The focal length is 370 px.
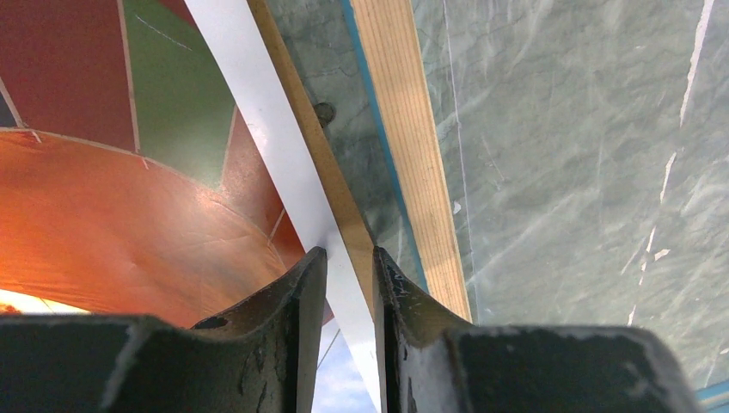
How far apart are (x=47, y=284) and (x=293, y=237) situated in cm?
9.2

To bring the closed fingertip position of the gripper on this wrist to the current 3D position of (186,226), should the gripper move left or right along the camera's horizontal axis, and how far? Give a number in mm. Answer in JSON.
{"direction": "left", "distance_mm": 58}

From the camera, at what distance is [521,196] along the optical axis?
0.160 meters

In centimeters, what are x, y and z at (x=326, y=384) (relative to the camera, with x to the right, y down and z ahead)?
(-2.0, 9.3, 19.7)

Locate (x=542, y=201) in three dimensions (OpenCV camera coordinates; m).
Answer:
(0.079, -0.003, 0.163)

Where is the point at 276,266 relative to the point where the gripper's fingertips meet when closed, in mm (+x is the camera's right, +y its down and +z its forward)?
(-30, 6, 3)

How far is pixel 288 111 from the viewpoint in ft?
0.396

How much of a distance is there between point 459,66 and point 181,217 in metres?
0.111

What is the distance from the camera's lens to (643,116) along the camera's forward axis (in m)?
0.150

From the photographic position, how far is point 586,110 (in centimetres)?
14.4

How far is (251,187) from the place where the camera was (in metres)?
0.132

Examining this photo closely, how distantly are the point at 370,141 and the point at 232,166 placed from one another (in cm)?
4.9

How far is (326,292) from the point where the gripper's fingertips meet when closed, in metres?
0.019

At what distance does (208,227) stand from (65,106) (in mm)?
56

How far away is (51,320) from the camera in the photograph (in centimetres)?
3.4

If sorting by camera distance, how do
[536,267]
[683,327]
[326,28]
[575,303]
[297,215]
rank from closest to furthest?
[326,28] → [297,215] → [536,267] → [575,303] → [683,327]

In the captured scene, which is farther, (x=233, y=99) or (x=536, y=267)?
(x=536, y=267)

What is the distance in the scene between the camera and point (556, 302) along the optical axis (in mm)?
201

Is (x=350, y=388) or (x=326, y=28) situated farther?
(x=350, y=388)

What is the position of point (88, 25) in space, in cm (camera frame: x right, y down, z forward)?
(-7.4, -4.9, 9.8)

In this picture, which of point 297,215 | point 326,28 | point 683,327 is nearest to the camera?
point 326,28

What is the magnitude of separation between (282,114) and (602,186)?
5.58 inches

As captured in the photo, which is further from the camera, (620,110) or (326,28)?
(620,110)

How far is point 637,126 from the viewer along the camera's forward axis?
0.152 metres

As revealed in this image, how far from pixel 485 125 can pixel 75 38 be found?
0.131m

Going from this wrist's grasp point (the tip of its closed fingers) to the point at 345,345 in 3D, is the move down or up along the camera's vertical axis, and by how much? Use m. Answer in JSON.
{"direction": "down", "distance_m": 0.050}

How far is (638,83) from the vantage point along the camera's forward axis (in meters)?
0.142
